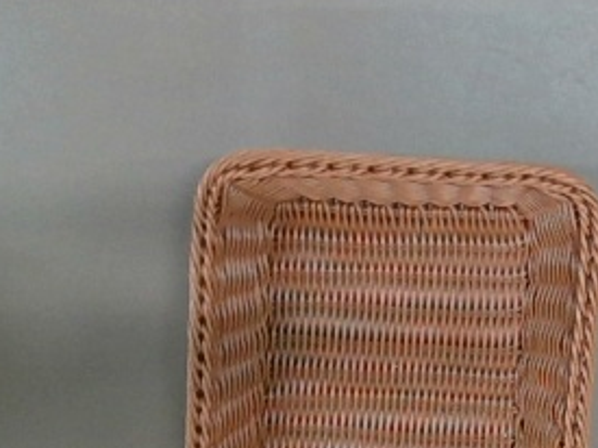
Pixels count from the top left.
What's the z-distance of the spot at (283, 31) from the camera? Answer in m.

Around 0.551 m.

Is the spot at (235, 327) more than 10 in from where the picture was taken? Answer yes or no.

Yes.

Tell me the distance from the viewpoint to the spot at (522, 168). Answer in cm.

It's roughly 48.4 cm from the lens.

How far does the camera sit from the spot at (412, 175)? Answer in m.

It's about 0.501 m away.

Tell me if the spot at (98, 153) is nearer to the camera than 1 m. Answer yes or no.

Yes.

